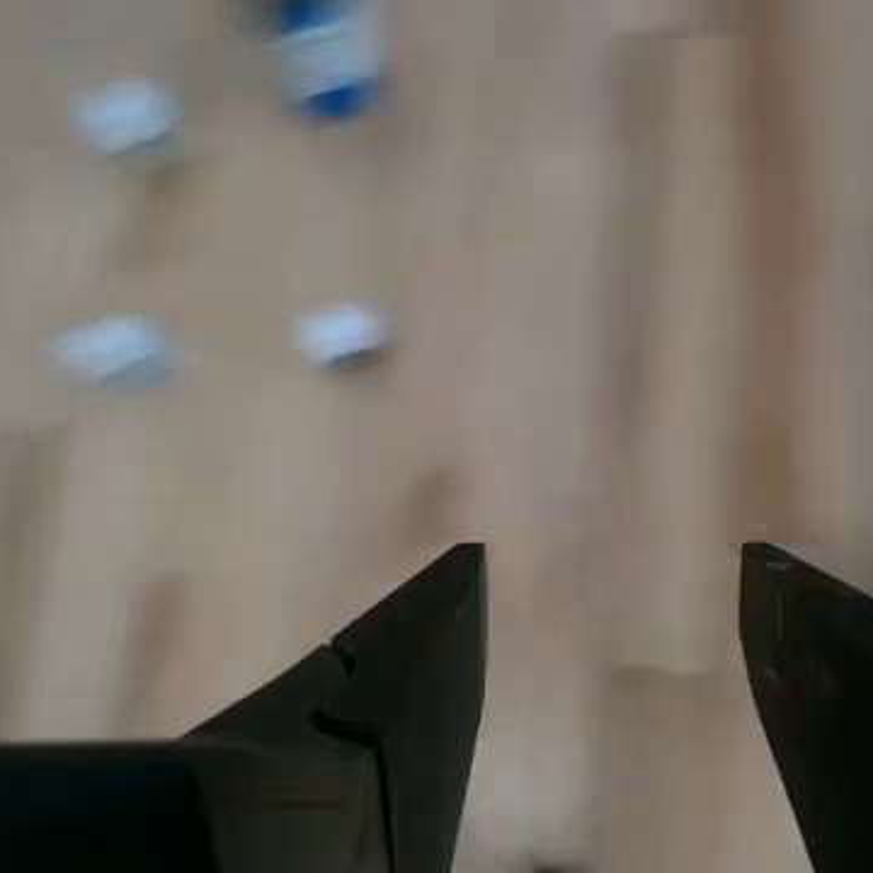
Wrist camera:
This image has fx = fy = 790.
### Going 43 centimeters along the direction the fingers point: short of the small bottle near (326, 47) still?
No.

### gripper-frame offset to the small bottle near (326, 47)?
Left by 9.8 centimeters, then up by 9.2 centimeters, then forward by 24.4 centimeters.

